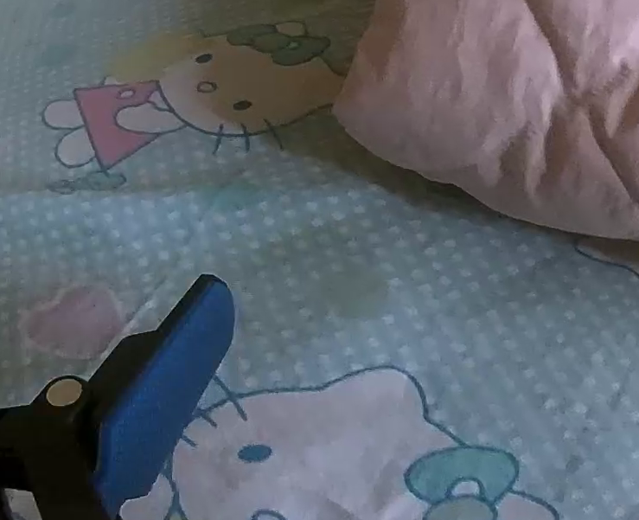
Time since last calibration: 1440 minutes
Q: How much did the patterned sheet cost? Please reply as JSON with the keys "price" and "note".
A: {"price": null, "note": "The photo doesn't show what the sheet cost, so I can't tell."}
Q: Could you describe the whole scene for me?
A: A light blue sheet with pale dots and cartoon cat drawings covers the view. A wrinkled pink fabric item rests on it at the upper right, and a black and blue gripper finger reaches in from the lower left.
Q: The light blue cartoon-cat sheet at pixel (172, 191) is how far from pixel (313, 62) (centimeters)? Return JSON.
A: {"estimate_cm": 8.0}
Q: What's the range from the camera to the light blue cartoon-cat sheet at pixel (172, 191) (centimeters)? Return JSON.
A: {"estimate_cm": 17.9}
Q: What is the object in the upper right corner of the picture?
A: A crumpled pink piece of fabric, possibly a pillow.
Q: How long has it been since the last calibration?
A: 1440 minutes
